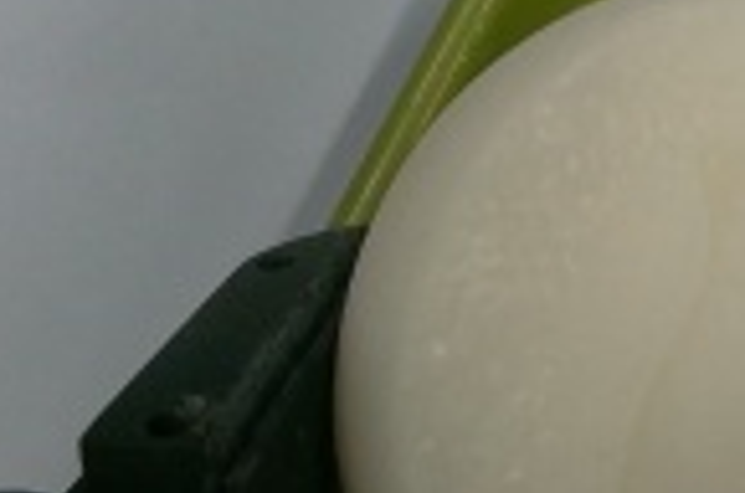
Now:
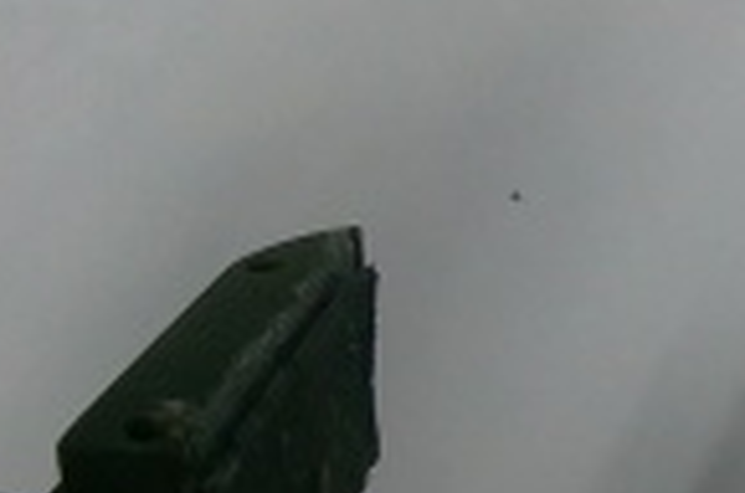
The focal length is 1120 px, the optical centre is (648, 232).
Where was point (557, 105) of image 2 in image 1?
out of view
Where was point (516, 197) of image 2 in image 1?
out of view
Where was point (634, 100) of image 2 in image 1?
out of view
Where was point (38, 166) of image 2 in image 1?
out of view
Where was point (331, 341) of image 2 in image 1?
on the gripper
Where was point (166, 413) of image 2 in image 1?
on the gripper
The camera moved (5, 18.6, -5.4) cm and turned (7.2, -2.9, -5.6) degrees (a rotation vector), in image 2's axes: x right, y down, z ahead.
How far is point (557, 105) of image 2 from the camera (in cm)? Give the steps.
In image 1: out of view, so can't triangulate
Depth ≈ 17.1 cm
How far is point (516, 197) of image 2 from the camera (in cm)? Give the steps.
In image 1: out of view, so can't triangulate
Depth ≈ 16.5 cm
